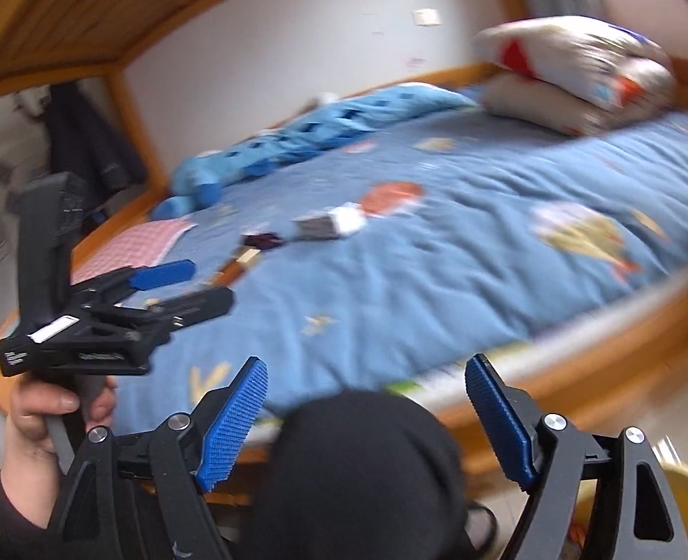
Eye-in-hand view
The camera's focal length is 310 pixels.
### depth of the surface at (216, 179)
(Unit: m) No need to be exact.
Depth: 1.22 m.

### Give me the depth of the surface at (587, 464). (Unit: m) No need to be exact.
Somewhere near 0.05 m.

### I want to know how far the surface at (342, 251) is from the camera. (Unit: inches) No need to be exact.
It's 17 in away.

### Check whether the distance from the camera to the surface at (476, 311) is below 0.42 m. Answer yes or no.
Yes

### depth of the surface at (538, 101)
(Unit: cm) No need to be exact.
About 57 cm from the camera.

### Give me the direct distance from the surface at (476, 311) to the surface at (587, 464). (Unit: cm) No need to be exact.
Looks like 24 cm.

